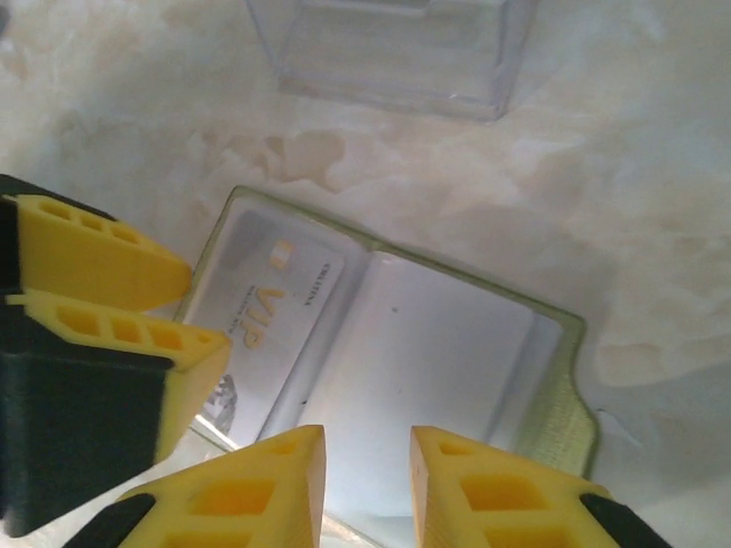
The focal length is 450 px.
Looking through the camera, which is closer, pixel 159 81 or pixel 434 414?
pixel 434 414

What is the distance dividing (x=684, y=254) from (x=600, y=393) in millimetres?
56

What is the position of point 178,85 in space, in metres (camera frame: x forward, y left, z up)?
(0.228, 0.096, 0.099)

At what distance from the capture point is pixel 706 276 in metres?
0.150

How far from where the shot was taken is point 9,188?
0.478 ft

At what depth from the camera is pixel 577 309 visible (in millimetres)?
160

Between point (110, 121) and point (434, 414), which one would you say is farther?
point (110, 121)

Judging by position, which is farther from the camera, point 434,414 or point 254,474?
point 434,414

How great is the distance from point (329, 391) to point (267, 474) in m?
0.101

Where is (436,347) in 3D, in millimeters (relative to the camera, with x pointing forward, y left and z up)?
(167, -26, -25)

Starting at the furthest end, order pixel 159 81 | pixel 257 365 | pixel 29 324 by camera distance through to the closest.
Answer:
pixel 159 81, pixel 257 365, pixel 29 324

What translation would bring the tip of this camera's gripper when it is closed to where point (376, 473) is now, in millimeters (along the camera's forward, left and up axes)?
(66, -3, -34)

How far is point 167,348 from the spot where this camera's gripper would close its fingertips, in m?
0.065

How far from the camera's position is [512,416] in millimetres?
159

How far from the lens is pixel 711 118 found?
156 millimetres

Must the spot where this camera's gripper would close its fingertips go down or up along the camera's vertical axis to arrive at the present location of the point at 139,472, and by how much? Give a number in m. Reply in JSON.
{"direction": "down", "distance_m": 0.019}

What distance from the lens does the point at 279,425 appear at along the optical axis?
175 mm

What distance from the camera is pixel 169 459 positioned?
19.8 centimetres

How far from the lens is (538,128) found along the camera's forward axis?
173mm

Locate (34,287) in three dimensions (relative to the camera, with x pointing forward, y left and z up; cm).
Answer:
(15.3, 11.4, -0.3)

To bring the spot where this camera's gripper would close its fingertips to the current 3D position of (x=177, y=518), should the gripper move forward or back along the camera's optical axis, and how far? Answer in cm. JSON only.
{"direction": "back", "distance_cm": 3.5}

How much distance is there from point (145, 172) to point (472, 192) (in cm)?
16.2

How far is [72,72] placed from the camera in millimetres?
251

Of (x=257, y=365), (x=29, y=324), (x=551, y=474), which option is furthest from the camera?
(x=257, y=365)

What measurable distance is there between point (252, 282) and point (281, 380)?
46mm

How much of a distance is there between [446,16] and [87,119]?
0.195m

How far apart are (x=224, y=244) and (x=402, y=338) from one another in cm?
9.4
